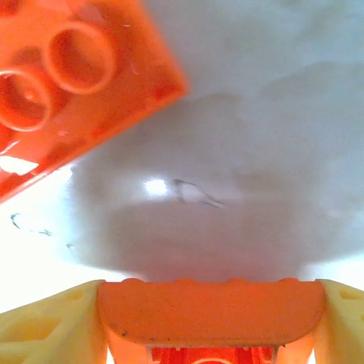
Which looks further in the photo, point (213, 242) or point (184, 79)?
point (213, 242)

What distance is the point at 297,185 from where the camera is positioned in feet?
0.281

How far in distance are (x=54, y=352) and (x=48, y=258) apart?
0.161 ft

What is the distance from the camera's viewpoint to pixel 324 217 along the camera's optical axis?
0.297 ft

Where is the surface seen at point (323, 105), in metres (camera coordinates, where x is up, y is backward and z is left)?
(0.020, -0.074, -0.036)

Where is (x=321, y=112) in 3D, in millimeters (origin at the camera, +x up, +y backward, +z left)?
(18, -75, -36)

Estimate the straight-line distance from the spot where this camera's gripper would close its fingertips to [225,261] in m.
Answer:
0.014

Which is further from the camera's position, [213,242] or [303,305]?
[213,242]

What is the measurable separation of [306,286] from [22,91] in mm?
84

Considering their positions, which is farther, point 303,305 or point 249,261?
point 249,261

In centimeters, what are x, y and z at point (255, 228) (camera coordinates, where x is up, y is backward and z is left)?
(-1.5, -9.4, -2.3)

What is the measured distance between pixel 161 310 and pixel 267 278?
0.047 metres

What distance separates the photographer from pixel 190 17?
0.216 feet

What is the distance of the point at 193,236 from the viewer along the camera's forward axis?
9.6 cm

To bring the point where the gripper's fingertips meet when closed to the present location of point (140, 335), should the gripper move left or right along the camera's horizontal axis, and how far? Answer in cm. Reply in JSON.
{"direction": "left", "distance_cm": 1.8}

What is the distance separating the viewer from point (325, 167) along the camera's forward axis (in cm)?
8.2

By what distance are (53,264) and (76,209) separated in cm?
2.5

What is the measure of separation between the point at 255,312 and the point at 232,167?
0.038 meters

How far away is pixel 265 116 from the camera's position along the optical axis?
0.076 m

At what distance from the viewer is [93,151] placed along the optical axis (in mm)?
83

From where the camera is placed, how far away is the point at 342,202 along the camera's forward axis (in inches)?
3.45

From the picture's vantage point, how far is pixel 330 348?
65 mm

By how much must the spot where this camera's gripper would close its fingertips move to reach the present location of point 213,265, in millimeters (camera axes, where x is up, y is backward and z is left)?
(8, -9, -3)

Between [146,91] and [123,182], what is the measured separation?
1.28 inches
